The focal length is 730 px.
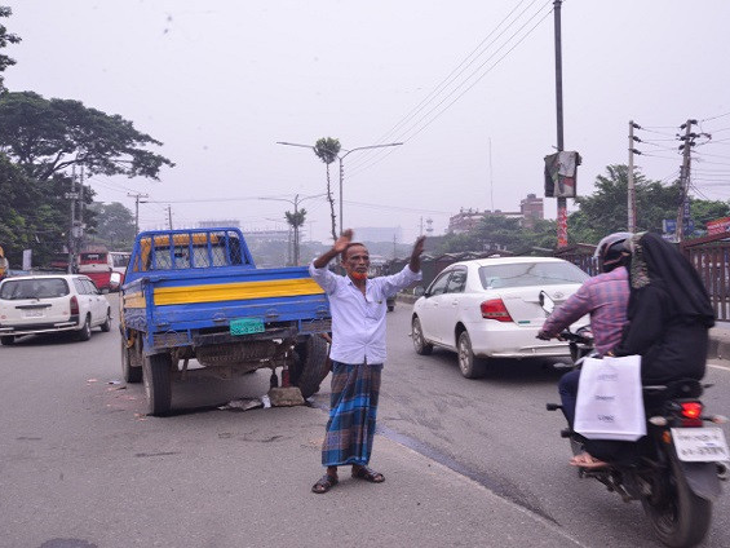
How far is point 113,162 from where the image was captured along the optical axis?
49.6 meters

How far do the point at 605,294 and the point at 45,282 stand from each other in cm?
1510

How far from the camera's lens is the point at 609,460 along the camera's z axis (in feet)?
12.6

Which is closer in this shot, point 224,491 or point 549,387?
point 224,491

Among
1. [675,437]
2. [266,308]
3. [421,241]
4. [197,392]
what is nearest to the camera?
[675,437]

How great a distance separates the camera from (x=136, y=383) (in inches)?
398

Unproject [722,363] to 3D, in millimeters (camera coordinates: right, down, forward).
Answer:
(4701, 1179, 9523)

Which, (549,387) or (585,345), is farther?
(549,387)

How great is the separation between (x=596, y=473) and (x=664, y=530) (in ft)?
1.72

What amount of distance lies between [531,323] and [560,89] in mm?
12040

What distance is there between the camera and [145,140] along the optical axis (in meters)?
50.8

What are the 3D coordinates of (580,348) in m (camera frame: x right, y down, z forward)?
(1.40, 0.48, 4.71)

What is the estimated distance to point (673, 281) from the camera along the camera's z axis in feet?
11.7

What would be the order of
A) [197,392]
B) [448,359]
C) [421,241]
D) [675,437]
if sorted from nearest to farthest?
[675,437] → [421,241] → [197,392] → [448,359]

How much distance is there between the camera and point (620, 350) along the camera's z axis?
3.77 metres

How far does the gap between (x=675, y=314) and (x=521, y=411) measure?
12.0 ft

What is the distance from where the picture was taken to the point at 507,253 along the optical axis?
20725 millimetres

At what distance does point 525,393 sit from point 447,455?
2592 millimetres

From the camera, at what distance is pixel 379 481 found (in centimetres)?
488

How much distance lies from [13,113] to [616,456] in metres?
47.7

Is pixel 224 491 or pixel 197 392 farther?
pixel 197 392

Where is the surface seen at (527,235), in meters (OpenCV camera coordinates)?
(15.55, -3.64, 69.60)

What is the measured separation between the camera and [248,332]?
6951mm
